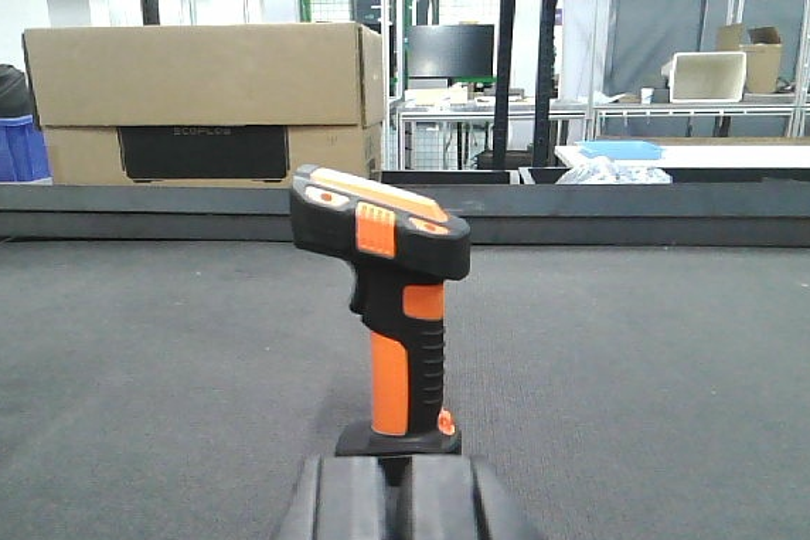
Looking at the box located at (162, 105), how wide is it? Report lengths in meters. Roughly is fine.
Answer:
Somewhere near 0.22 m.
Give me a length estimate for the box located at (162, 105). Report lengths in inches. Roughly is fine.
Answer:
Maybe 20 in.
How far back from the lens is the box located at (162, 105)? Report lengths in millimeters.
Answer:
Roughly 1001 mm from the viewpoint.
